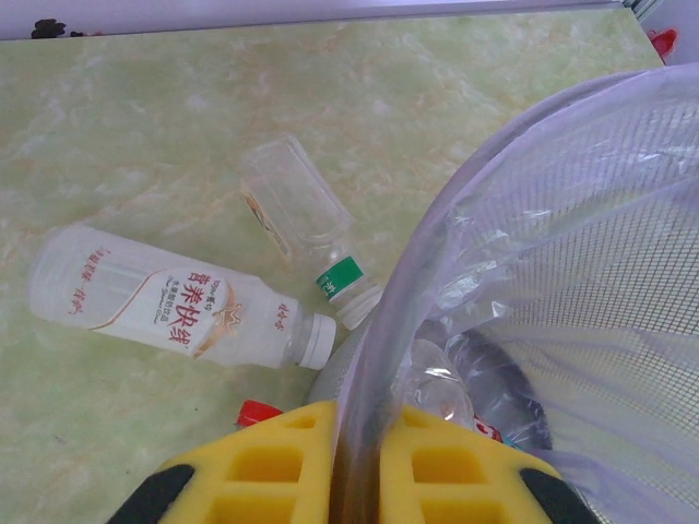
Is the breadth of the white-labelled bottle at (95,281) smaller than 4 in? Yes
Give an estimate of the overall length of the white-labelled bottle at (95,281). In inches, please. I make the white-labelled bottle at (95,281) about 7.9 in.
What's the range from the camera to the red cap in inches? Depth: 11.5 in.
